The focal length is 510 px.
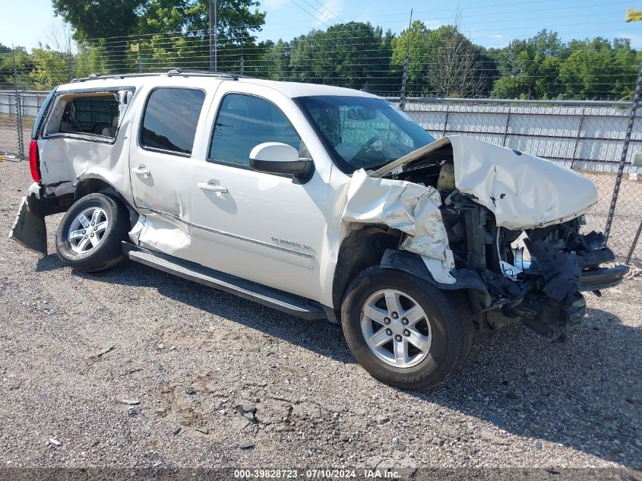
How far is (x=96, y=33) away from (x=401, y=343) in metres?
46.5

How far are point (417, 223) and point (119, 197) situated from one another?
3360 millimetres

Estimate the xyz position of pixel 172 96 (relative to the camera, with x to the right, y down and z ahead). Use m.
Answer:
(-1.37, -1.33, 4.71)

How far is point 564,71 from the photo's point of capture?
57.9 ft

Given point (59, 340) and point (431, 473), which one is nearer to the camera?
point (431, 473)

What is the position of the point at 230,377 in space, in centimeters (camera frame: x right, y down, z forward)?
(-63, 95, 354)

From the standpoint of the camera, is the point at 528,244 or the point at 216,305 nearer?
the point at 528,244

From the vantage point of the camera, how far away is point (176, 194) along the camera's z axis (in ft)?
14.6

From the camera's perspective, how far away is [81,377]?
3.51 meters

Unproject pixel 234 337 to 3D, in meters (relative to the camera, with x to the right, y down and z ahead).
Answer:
(-0.69, 0.78, 4.10)

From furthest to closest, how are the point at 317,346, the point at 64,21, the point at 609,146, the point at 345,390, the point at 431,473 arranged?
1. the point at 64,21
2. the point at 609,146
3. the point at 317,346
4. the point at 345,390
5. the point at 431,473

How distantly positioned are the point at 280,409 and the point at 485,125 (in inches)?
768

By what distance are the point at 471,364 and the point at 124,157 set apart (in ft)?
12.0

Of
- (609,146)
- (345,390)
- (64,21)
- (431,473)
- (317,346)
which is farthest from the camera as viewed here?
(64,21)

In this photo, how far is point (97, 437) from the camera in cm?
290

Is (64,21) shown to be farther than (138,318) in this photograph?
Yes

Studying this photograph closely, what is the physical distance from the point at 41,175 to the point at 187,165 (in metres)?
2.30

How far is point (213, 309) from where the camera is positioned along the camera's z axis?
4.64 meters

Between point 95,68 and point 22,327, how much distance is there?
17.9 metres

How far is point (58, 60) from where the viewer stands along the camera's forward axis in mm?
26078

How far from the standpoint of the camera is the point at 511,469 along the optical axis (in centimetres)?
272

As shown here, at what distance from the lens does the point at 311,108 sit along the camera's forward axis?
3973mm

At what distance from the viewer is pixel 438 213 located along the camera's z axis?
3.19 metres
